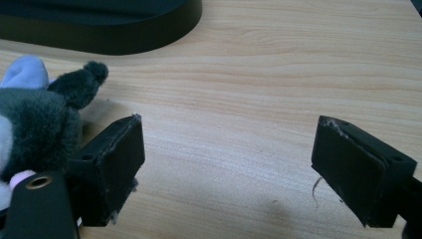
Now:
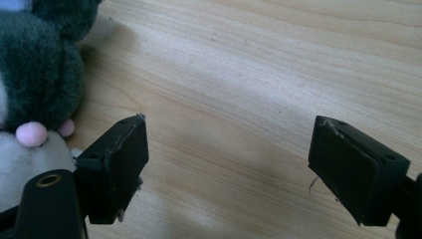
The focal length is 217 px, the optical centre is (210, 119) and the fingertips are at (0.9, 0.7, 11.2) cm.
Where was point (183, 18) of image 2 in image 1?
[167, 93]
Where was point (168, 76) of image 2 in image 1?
[155, 135]
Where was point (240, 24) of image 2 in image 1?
[213, 91]
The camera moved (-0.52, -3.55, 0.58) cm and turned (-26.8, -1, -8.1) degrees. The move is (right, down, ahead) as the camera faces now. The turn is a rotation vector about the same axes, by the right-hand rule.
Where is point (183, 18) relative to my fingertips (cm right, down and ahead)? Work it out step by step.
Same point in image 1: (167, 93)
Lens distortion: small
With the camera's turn undone = (167, 93) rotated by (26.8, 1, 8.1) degrees = (176, -32)
Shift in y = -32 - 18 = -50 px
Pixels from centre = -32 - 119 = -151 px
Depth = (focal length * move down - pixels from centre * move ahead) / shift = (217 * (-3.55) - (-151) * 0.58) / (-50) = (-770.35 - (-87.58)) / (-50) = -682.77 / (-50) = 13.7 cm
Right of the camera = (x - centre x) * depth / focal length = (183 - 210) * 13.7 / 217 = -1.7 cm
Down from the camera = (y - centre y) * depth / focal length = (18 - 119) * 13.7 / 217 = -6.4 cm
From the fingertips = (right, down, depth) - fingertips = (-1.7, -6.4, 13.7) - (0.9, 0.7, 11.2) = (-2.6, -7.1, 2.5) cm
Would the fingertips close on that exact spot? no
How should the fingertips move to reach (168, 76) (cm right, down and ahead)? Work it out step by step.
Same point in image 1: (155, 135)
Lens distortion: small
With the camera's turn undone = (155, 135) rotated by (26.8, 1, 8.1) degrees = (160, 21)
Shift in y = 21 - 76 = -55 px
Pixels from centre = 21 - 119 = -98 px
Depth = (focal length * move down - pixels from centre * move ahead) / shift = (217 * (-3.55) - (-98) * 0.58) / (-55) = (-770.35 - (-56.84)) / (-55) = -713.51 / (-55) = 13.0 cm
Right of the camera = (x - centre x) * depth / focal length = (168 - 210) * 13.0 / 217 = -2.5 cm
Down from the camera = (y - centre y) * depth / focal length = (76 - 119) * 13.0 / 217 = -2.6 cm
From the fingertips = (right, down, depth) - fingertips = (-2.5, -2.6, 13.0) - (0.9, 0.7, 11.2) = (-3.4, -3.3, 1.8) cm
Would the fingertips close on that exact spot? no
